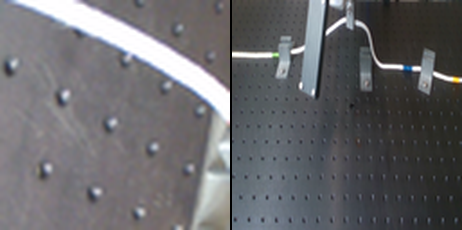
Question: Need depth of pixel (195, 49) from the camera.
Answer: 20.8 centimeters

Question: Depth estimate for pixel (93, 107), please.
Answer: 17.5 centimeters

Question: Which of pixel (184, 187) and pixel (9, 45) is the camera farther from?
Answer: Pixel (184, 187)

